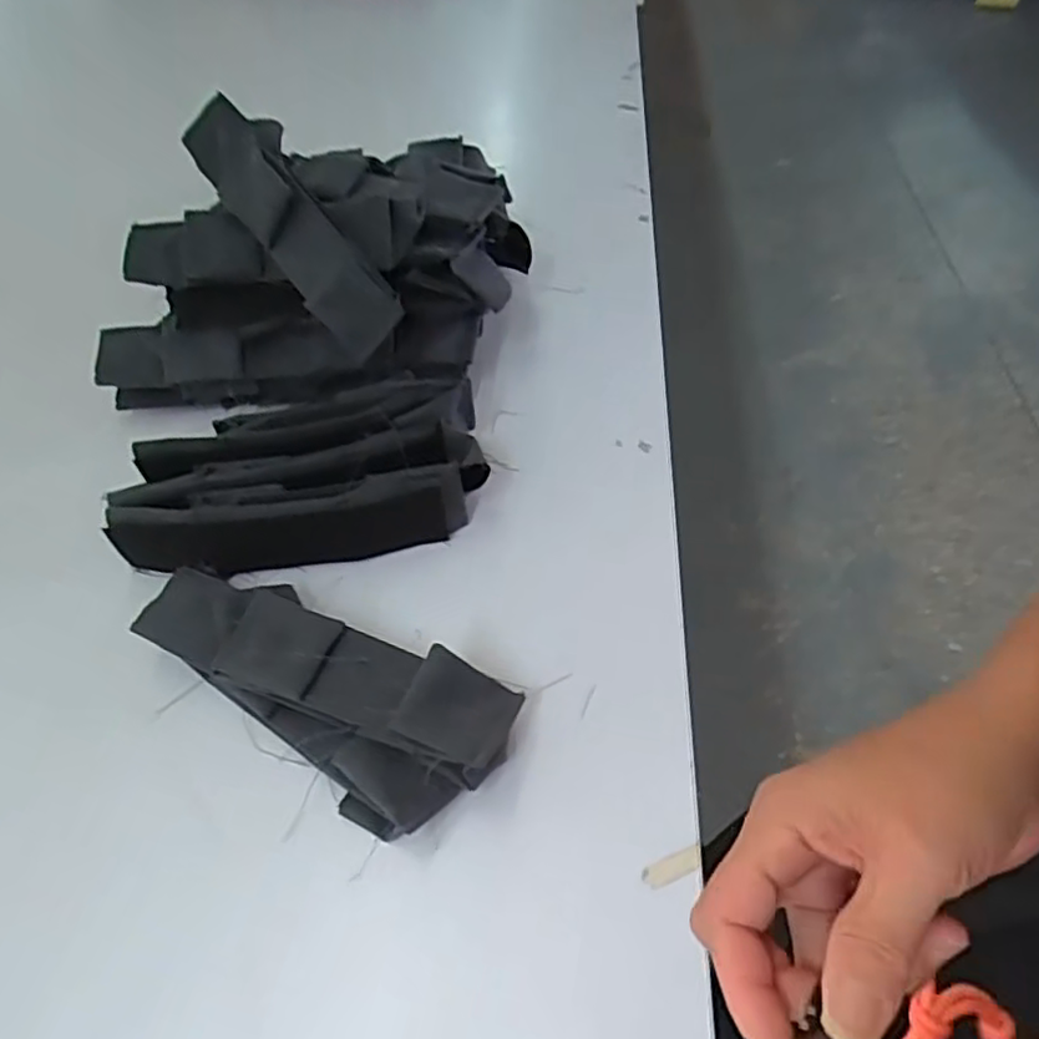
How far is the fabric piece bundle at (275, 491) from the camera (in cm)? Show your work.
Opposite edges: (105, 534), (480, 448)
Physical size ≈ 22.5 cm
Size in pixels = √((480 - 105)² + (534 - 448)²) = 385 px
Focal length ≈ 790 px
Distance = focal length × physical size / size in pixels = 790 × 22.5 / 385 = 46.2 cm
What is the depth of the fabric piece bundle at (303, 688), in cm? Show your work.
Opposite edges: (160, 591), (483, 781)
Physical size ≈ 18.4 cm
Size in pixels = √((483 - 160)² + (781 - 591)²) = 375 px
Distance = focal length × physical size / size in pixels = 790 × 18.4 / 375 = 38.8 cm
